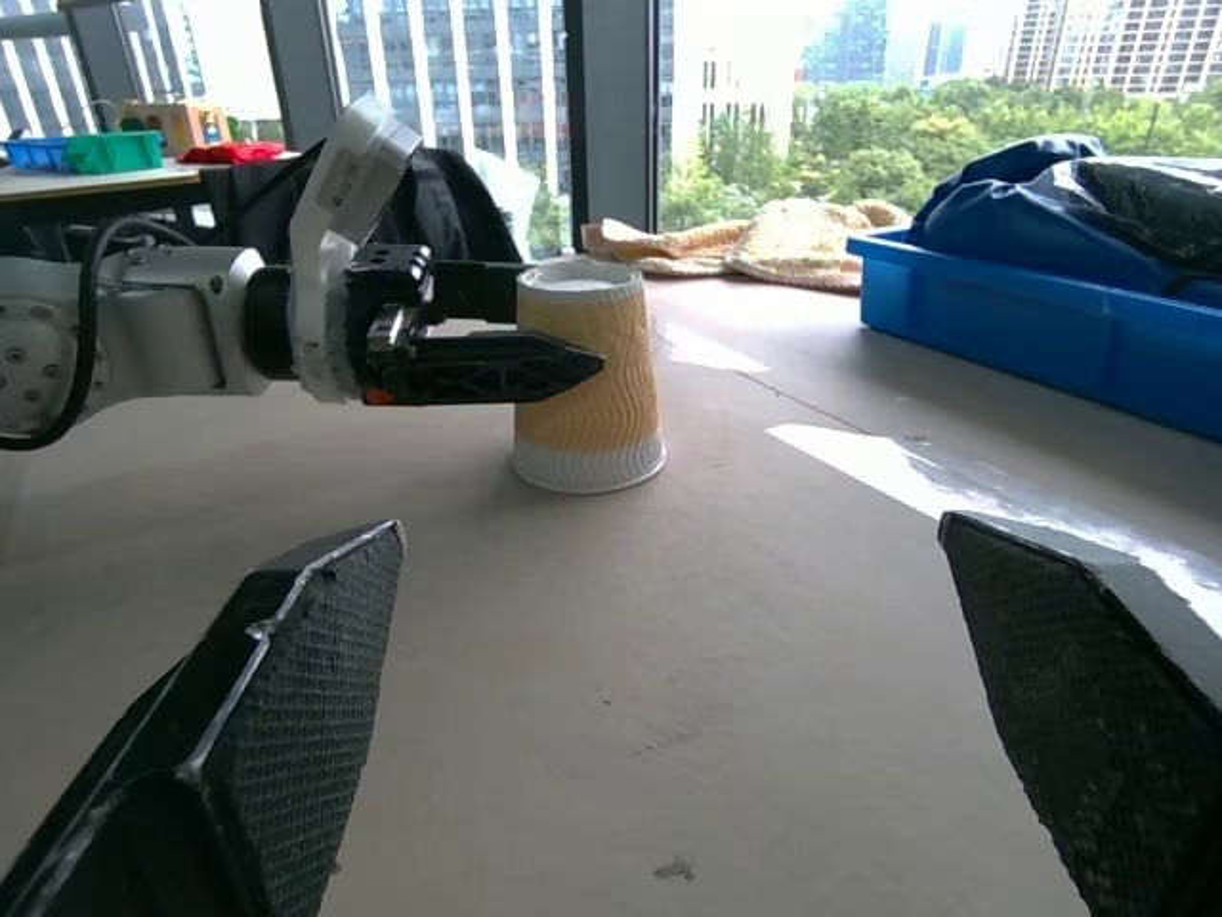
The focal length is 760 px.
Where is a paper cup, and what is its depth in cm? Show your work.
Location: (587, 440)
Edges: (589, 260), (589, 491)
Size in pixels = 491 - 260 = 231 px
Actual size ~ 9.6 cm
Distance from the camera = focal length * actual size / size in pixels = 760 * 9.6 / 231 = 31.6 cm
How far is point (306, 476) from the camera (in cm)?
33.2
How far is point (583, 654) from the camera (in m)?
0.225
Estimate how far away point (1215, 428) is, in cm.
33.7
